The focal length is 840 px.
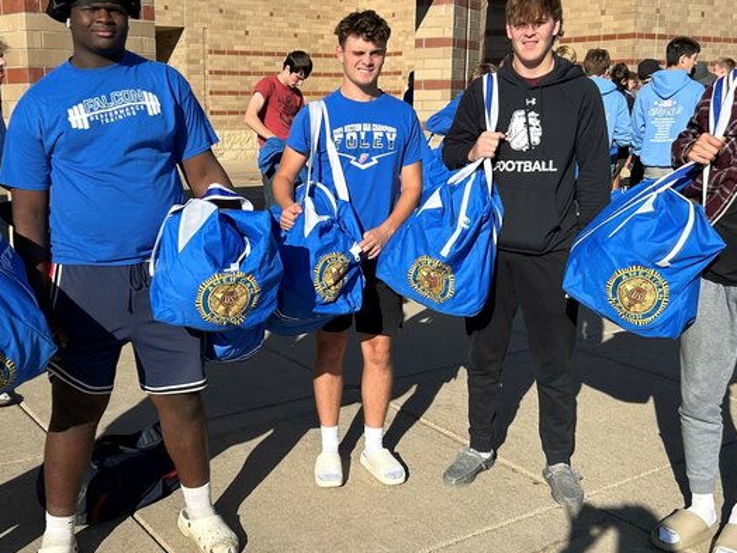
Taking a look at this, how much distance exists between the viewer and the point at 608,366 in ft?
18.9

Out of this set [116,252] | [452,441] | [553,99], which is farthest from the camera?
[452,441]

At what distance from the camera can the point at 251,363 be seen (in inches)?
222

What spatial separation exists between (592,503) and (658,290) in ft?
3.71

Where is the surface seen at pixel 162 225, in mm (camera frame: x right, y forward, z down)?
(-714, 2871, -175)

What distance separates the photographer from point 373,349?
3856 millimetres

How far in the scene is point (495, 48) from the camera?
23.2m

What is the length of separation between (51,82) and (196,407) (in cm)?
126

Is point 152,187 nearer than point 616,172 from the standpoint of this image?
Yes

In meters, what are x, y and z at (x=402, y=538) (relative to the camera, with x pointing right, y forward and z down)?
(0.13, 3.38, 1.04)

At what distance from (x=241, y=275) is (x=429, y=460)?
5.90ft

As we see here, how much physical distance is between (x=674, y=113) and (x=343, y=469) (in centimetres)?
498

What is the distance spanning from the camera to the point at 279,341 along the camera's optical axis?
20.2 feet

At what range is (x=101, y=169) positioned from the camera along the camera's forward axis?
2788mm

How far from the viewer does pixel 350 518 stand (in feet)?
11.6

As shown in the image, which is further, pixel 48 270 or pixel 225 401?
pixel 225 401

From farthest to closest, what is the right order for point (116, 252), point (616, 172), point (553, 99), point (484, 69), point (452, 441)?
point (616, 172) > point (484, 69) > point (452, 441) > point (553, 99) > point (116, 252)

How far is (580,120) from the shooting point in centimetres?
358

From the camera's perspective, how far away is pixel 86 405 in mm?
2966

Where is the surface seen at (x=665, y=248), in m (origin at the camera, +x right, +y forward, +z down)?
(1.06, 3.10, -0.10)

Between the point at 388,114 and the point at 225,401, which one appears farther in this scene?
the point at 225,401

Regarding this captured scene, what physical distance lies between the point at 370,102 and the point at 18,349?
6.19ft

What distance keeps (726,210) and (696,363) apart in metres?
0.60
